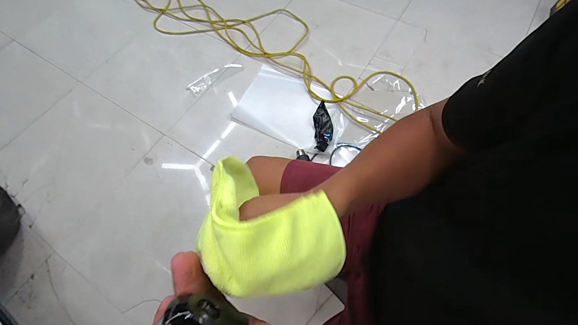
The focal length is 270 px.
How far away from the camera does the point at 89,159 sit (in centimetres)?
115.7

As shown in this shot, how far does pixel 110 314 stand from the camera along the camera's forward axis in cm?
89.8

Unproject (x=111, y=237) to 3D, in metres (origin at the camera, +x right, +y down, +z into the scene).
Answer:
(-0.673, 0.283, 1.029)

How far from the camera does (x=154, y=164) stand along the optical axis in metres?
1.150

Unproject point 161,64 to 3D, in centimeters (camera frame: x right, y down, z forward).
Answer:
(-65.3, -50.3, 139.3)

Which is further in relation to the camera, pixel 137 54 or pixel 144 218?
pixel 137 54

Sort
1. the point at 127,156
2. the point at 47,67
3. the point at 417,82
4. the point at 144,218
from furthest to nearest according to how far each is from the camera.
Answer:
the point at 47,67
the point at 417,82
the point at 127,156
the point at 144,218

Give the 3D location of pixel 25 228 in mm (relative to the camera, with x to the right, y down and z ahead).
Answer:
(-1024, 255, 1058)

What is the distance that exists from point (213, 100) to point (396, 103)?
0.838 meters

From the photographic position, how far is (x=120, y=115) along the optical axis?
4.121 ft

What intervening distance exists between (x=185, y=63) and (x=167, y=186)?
2.193 feet

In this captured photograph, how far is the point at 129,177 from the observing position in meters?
1.120

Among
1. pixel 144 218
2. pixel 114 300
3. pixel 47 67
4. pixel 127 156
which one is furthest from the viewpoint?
pixel 47 67

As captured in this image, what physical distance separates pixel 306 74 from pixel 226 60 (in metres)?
0.435

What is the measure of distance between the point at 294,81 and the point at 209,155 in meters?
0.517

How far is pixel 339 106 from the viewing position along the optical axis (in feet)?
3.930

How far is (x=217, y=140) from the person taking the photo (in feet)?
3.854

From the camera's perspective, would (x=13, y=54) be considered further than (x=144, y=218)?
Yes

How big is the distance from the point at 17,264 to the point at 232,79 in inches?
43.74

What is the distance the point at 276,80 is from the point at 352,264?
1.007 meters

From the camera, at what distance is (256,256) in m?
0.204

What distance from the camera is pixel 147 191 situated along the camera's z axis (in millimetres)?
1091
